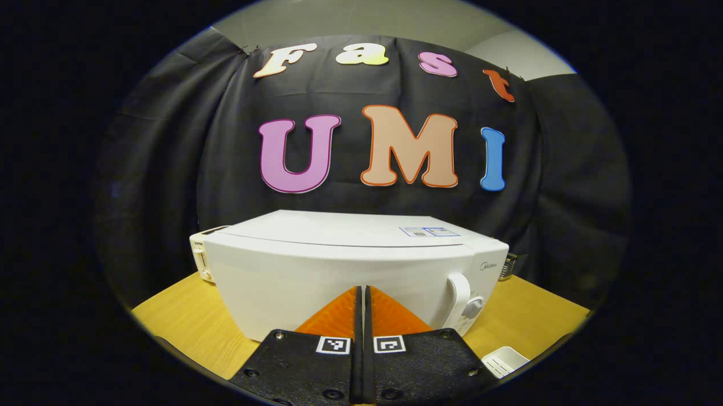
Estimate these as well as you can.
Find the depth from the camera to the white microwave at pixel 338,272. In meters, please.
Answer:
0.159
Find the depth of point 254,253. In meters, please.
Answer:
0.154
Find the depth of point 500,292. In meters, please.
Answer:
0.376
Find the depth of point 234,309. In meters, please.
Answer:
0.160
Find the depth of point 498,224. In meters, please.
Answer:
0.598
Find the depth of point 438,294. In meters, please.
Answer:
0.172
